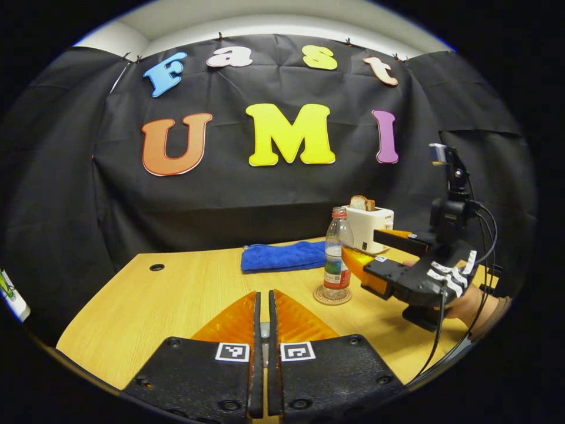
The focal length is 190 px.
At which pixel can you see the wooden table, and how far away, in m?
(173, 306), 0.314 m

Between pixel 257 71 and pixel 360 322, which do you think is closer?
pixel 360 322

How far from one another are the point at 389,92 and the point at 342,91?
0.31 m

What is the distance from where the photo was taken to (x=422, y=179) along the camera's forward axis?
0.79 metres

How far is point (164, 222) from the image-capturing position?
2.031ft

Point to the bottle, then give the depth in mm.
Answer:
(336, 259), 342 mm

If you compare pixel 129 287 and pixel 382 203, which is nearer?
pixel 129 287

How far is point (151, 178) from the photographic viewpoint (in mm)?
584

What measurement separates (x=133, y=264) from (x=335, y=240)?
0.66 m

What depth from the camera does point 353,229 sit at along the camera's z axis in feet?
2.12

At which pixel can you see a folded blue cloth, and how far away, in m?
[282, 257], 0.551 m

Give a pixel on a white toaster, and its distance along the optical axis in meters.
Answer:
(369,227), 0.578 meters

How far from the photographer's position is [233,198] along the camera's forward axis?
2.164ft

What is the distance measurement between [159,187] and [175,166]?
10.9 cm

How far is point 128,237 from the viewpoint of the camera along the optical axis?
0.59m

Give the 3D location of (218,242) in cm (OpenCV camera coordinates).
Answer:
(-24.6, 13.5, 68.2)

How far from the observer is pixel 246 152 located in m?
0.66

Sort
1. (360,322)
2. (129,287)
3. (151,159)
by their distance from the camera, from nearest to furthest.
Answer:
(360,322) < (129,287) < (151,159)

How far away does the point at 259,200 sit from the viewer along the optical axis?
2.231 feet

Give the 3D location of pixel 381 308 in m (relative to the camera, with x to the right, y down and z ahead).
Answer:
(0.214, 0.227, 0.310)

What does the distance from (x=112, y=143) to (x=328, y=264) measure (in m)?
0.93
